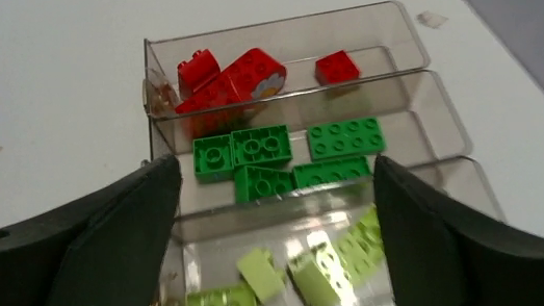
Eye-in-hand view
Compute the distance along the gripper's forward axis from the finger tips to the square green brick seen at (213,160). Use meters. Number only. 0.100
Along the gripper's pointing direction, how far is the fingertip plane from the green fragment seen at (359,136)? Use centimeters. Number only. 12.8
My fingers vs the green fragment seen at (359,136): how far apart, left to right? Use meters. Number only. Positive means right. +0.062
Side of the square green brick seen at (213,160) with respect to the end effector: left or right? left
